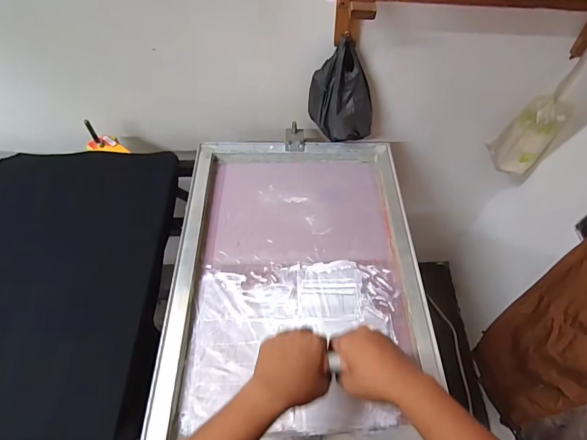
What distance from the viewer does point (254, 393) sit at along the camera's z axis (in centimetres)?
43.4

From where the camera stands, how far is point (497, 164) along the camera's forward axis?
1.080m

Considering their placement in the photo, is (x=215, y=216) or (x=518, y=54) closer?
(x=215, y=216)

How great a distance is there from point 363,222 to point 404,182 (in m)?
0.750

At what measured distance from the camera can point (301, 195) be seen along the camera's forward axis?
85.7cm

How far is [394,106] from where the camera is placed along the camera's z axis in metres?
1.240

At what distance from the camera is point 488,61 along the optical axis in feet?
3.241

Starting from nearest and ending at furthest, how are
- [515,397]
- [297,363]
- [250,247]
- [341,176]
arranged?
[297,363] < [250,247] < [341,176] < [515,397]

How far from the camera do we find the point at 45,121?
1.210m

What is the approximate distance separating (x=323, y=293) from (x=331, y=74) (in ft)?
1.573

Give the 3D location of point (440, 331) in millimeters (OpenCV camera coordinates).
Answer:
(517, 390, 1279)

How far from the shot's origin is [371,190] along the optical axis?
0.855m

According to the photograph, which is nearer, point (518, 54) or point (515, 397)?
point (518, 54)

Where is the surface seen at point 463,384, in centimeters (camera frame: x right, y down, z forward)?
(55.7, 53.9, 119.0)

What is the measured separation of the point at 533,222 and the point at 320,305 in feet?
2.496

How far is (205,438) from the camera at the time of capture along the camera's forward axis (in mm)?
390

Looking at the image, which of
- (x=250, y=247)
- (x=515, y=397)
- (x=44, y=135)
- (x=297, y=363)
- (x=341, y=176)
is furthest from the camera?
(x=44, y=135)

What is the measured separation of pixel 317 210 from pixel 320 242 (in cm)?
8.6

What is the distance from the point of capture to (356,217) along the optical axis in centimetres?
81.6

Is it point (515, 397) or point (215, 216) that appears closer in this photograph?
point (215, 216)

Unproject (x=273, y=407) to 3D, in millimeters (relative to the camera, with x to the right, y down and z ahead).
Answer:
(-21, 211, 427)

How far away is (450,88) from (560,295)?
0.654 metres

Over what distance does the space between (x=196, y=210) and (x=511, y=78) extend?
0.880 metres
